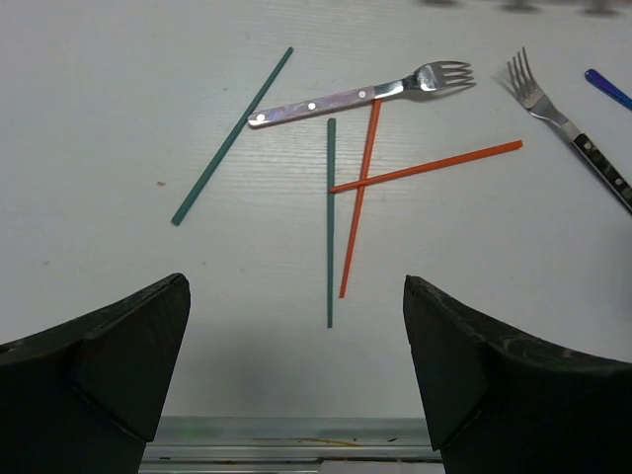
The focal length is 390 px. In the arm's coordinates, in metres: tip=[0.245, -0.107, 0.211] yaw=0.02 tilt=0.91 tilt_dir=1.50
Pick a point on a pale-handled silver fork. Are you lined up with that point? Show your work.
Pale-handled silver fork: at (441, 74)
Where the gripper would land, going straight down: (278, 264)
Gap right in the picture ≈ 0.142 m
Gap up in the picture ≈ 0.170 m
Picture right, in the arm's axes = (cos(yaw), sin(yaw)) = (cos(0.02), sin(0.02)) = (1.000, 0.020)
Picture up, in the arm's axes = (-sin(yaw), cos(yaw)) = (-0.020, 1.000)
Move = gap right × picture right + gap up × picture up = 0.142 × (1.000, 0.020) + 0.170 × (-0.020, 1.000) = (0.139, 0.173) m
Target = tip + move = (0.245, -0.107) + (0.139, 0.173) = (0.384, 0.066) m
Length of the move = √(0.139² + 0.173²) = 0.222 m
Lined up (within 0.02 m)? 0.222 ≥ 0.02, so no
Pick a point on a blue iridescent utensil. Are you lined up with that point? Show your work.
Blue iridescent utensil: at (593, 76)
Where the gripper would land, going straight down: (278, 264)
Gap right in the picture ≈ 0.300 m
Gap up in the picture ≈ 0.181 m
Picture right, in the arm's axes = (cos(yaw), sin(yaw)) = (cos(0.02), sin(0.02)) = (1.000, 0.020)
Picture up, in the arm's axes = (-sin(yaw), cos(yaw)) = (-0.020, 1.000)
Move = gap right × picture right + gap up × picture up = 0.300 × (1.000, 0.020) + 0.181 × (-0.020, 1.000) = (0.296, 0.187) m
Target = tip + move = (0.245, -0.107) + (0.296, 0.187) = (0.541, 0.080) m
Length of the move = √(0.296² + 0.187²) = 0.350 m
Lined up (within 0.02 m)? 0.350 ≥ 0.02, so no
